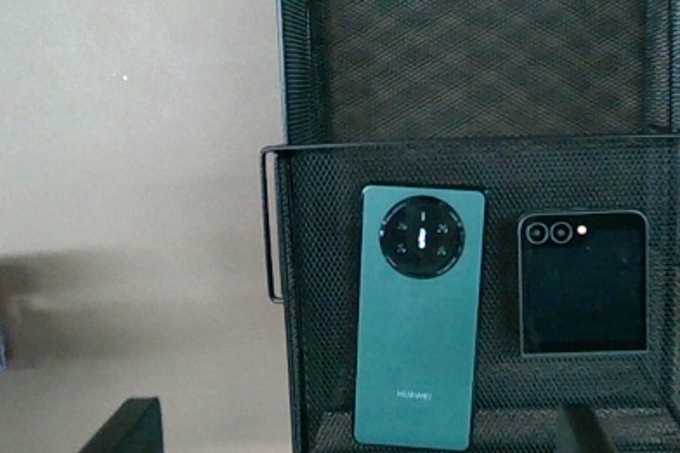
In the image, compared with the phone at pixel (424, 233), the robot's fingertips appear lower.
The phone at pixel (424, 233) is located 21.6cm from the end effector's fingertips.
